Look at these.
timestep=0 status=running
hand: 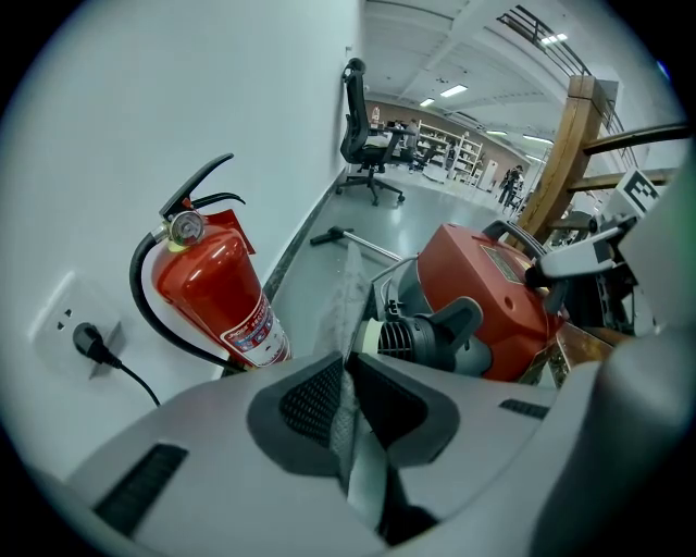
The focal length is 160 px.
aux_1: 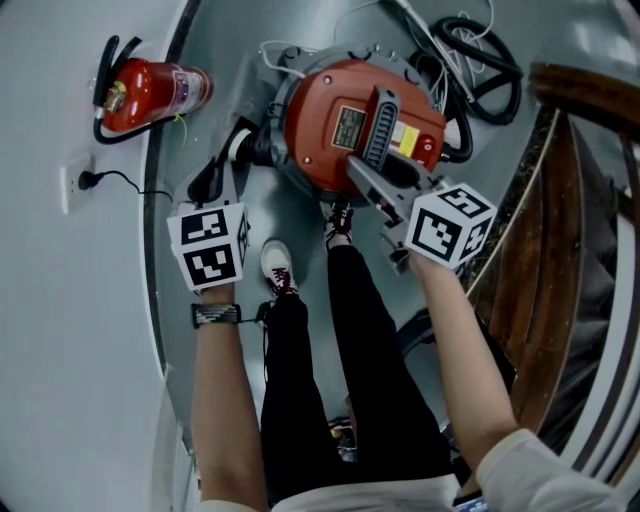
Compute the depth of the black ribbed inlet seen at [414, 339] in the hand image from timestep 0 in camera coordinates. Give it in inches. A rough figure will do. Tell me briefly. Somewhere near 5 inches.
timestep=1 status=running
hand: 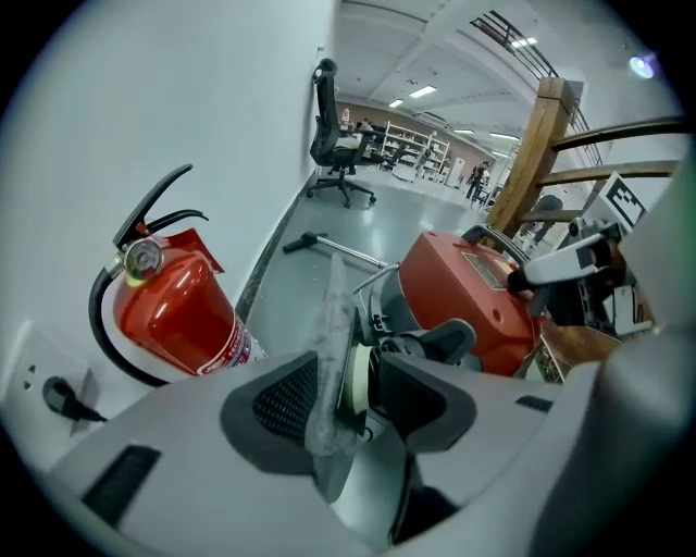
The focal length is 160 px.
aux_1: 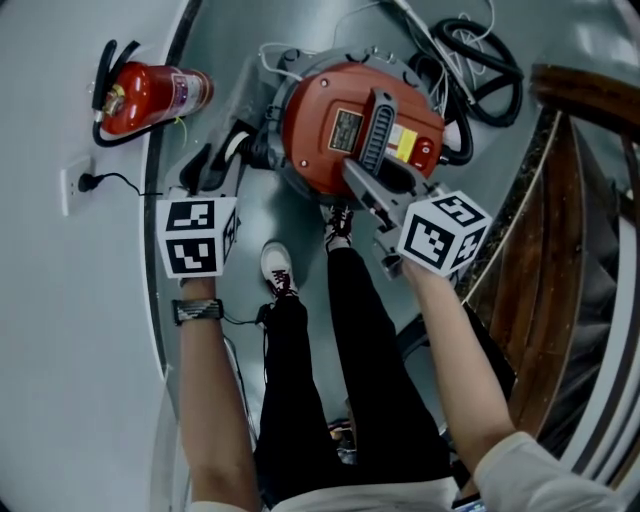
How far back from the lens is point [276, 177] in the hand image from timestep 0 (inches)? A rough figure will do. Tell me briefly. Maybe 19 inches.
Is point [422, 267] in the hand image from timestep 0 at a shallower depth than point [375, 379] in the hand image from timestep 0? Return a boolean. false
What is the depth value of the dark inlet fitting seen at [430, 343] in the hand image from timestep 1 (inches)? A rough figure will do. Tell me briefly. About 5 inches.
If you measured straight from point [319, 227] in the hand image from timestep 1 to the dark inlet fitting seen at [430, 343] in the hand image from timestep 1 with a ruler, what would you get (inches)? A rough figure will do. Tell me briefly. About 41 inches apart.
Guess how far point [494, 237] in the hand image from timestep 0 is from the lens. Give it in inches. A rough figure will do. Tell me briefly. 7 inches from the camera.
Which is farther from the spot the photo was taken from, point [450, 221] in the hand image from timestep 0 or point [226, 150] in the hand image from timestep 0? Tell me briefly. Probably point [450, 221] in the hand image from timestep 0.
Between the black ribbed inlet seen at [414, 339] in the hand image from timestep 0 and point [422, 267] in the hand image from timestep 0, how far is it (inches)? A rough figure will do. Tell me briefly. About 4 inches.
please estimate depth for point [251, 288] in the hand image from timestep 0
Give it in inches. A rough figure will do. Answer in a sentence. Point [251, 288] in the hand image from timestep 0 sits about 9 inches away.
